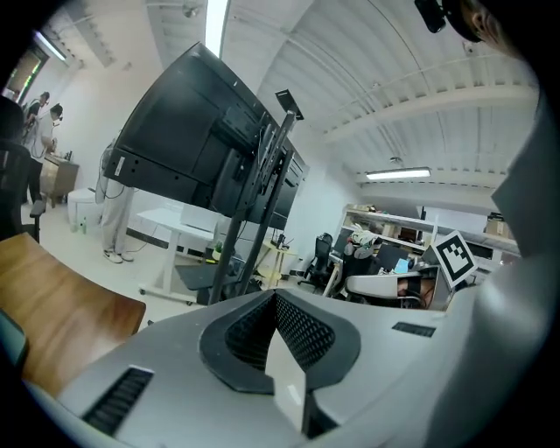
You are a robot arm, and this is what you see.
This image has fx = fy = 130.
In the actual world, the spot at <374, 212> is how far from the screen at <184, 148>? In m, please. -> roughly 3.5 m
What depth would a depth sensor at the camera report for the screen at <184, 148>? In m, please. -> roughly 0.4 m
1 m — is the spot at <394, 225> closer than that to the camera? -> nope
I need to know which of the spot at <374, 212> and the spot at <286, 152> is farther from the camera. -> the spot at <374, 212>
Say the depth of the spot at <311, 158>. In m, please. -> roughly 2.4 m
